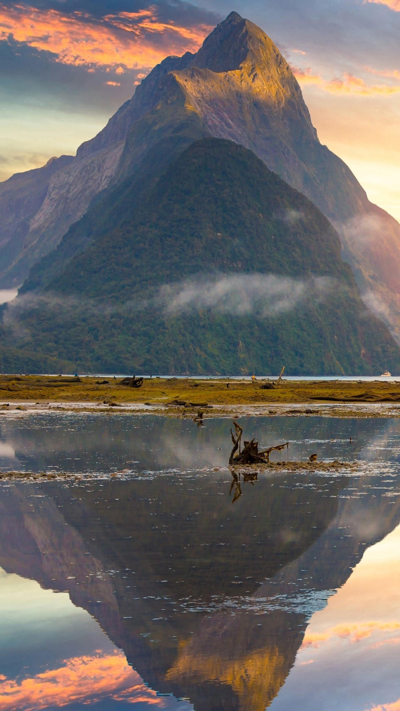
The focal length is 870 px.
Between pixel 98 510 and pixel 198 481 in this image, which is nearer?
pixel 98 510

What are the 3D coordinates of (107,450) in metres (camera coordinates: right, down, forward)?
(-5.39, 5.54, 50.36)

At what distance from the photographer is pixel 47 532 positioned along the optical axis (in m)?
26.4

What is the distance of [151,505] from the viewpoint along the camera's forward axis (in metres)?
31.3

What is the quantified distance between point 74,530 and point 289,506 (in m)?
8.41

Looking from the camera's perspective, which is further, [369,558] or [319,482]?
[319,482]

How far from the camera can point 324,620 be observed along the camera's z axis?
18.2 metres

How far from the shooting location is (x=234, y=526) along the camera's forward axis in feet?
89.8

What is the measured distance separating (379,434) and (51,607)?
151ft

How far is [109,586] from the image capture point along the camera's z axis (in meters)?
20.5

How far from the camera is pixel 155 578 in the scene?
69.7 feet

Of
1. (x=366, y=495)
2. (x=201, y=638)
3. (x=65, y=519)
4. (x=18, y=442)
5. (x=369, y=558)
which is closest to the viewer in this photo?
(x=201, y=638)

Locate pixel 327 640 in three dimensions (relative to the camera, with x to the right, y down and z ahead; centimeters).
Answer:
(253, 564, 1705)

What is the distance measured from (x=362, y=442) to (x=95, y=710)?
44.3 m

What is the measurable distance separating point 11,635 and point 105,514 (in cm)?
1196

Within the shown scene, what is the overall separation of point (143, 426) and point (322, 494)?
36.3 m

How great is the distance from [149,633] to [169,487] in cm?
1846

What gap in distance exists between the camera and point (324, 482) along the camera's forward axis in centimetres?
3707

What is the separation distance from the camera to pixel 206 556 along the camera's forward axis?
23.4 meters

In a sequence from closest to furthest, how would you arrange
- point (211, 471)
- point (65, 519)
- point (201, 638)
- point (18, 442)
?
point (201, 638) < point (65, 519) < point (211, 471) < point (18, 442)

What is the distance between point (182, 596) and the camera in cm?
1974

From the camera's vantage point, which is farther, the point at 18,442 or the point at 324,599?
the point at 18,442

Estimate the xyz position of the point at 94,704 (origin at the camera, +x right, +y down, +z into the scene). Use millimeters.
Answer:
(-1732, 5719, 14097)
